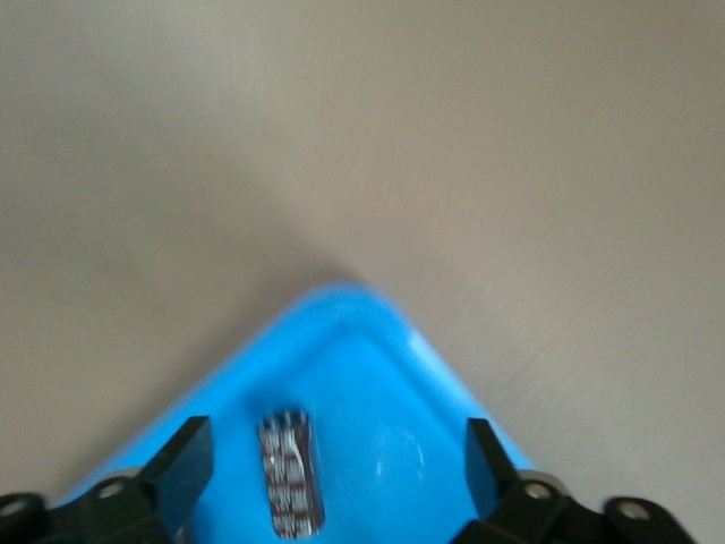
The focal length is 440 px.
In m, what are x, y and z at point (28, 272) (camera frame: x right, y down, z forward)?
(-0.187, -0.002, 0.241)

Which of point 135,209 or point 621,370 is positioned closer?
point 135,209

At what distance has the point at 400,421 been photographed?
0.253 m

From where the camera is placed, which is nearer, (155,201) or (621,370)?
(155,201)

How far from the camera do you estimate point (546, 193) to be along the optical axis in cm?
25.1

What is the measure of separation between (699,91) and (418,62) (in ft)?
0.535

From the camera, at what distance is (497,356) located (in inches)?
10.13

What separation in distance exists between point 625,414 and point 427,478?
0.127m

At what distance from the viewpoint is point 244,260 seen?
0.246m

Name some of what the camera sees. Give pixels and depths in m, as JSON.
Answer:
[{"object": "electrolytic capacitor", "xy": [290, 477], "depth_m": 0.228}]

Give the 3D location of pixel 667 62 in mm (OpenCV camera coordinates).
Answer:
(172, -122, 248)

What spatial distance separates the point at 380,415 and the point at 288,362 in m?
0.062

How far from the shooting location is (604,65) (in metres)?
0.247

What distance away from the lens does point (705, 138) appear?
0.253 m

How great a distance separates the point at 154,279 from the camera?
0.245 meters

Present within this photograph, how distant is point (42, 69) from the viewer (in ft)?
0.764

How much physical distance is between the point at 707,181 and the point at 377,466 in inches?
10.02
